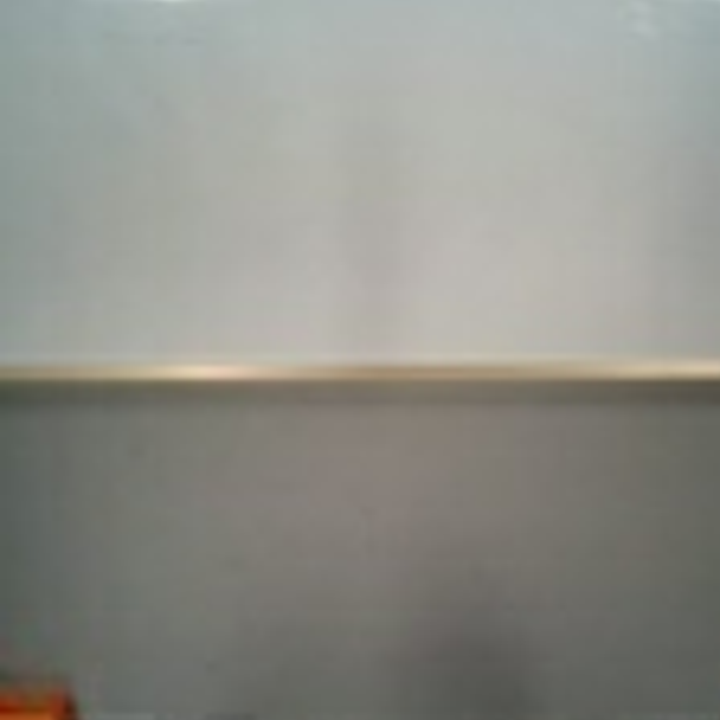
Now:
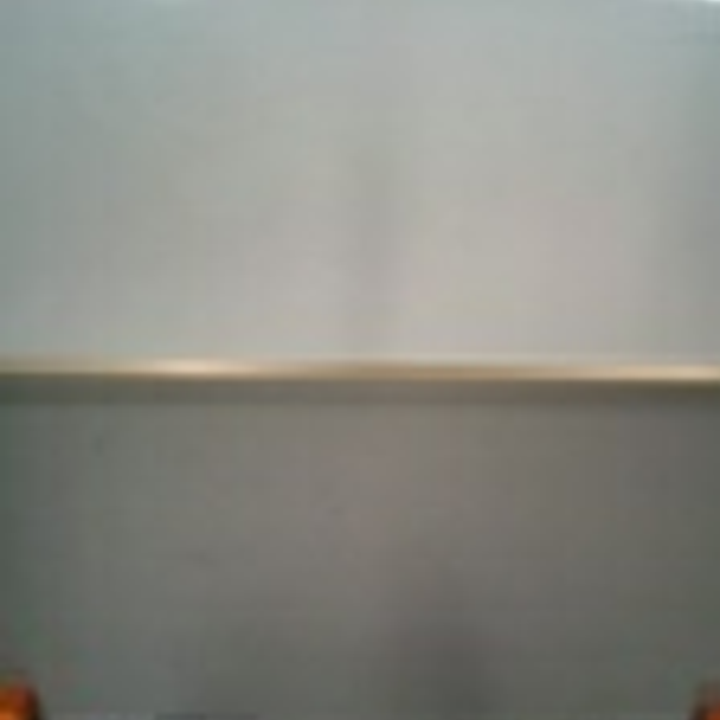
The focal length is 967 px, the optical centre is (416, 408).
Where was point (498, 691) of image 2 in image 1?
[533, 690]
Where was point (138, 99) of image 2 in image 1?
[173, 106]
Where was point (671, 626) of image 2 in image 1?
[707, 623]
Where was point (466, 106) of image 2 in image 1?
[499, 106]
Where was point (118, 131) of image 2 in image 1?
[154, 138]
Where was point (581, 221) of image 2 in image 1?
[616, 219]
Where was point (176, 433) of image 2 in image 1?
[211, 438]
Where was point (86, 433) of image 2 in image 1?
[122, 439]
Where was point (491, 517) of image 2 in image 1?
[526, 516]
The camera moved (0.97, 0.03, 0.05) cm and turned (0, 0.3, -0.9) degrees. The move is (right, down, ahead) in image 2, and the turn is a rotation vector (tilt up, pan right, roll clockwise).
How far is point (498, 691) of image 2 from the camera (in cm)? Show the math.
Same point in image 1: (533, 690)
Lens distortion: small
Corrected for the turn = (533, 690) rotated by (0, -0.3, 0.9) degrees = (523, 692)
Disparity in x = 523 - 498 = 25 px
Pixels from centre = 523 - 416 = 107 px
Depth = (focal length · move right - pixels from centre · move ahead) / disparity = (967 · 0.97 - 107 · 0.05) / 25 = (937.99 - 5.35) / 25 = 932.64 / 25 = 37.3 cm
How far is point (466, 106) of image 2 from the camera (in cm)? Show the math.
Same point in image 1: (499, 106)
Lens distortion: small
Corrected for the turn = (499, 106) rotated by (0, -0.3, 0.9) degrees = (499, 107)
Disparity in x = 499 - 466 = 33 px
Pixels from centre = 499 - 416 = 83 px
Depth = (focal length · move right - pixels from centre · move ahead) / disparity = (967 · 0.97 - 83 · 0.05) / 33 = (937.99 - 4.15) / 33 = 933.84 / 33 = 28.3 cm
